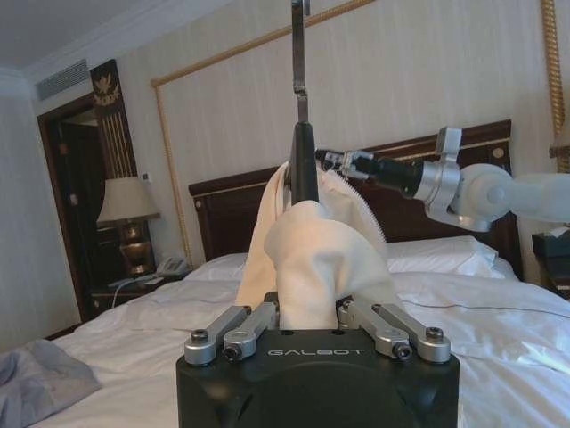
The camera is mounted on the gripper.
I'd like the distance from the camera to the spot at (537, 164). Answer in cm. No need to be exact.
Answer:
162
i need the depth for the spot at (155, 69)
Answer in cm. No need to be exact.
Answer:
256
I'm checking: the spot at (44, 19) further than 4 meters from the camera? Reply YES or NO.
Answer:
NO
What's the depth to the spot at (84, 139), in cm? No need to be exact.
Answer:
344
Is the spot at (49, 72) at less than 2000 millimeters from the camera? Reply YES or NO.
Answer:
NO
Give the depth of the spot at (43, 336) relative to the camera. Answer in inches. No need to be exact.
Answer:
124
